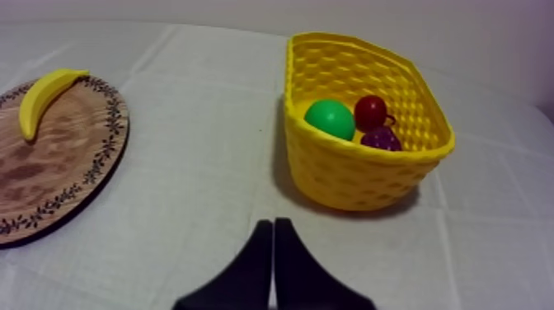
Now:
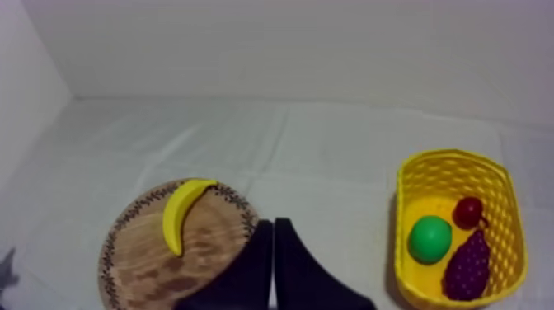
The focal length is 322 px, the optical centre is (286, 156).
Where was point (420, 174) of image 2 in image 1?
[313, 64]
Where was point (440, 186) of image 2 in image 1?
[336, 88]
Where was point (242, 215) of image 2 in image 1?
[108, 102]
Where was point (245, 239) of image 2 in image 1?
[106, 122]
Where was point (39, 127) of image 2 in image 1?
out of view
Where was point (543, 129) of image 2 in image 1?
[445, 76]
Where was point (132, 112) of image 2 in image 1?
[22, 32]
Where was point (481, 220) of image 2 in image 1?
[387, 118]
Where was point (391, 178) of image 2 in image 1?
[279, 84]
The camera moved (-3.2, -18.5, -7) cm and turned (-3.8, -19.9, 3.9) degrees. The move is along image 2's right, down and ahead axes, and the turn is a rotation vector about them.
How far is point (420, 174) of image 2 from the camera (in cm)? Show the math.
Same point in image 1: (313, 64)
Lens distortion: too large to triangulate
Estimated depth ≈ 44.2 cm
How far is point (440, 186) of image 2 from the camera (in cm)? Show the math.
Same point in image 1: (336, 88)
Lens distortion: too large to triangulate
Estimated depth ≈ 46.1 cm
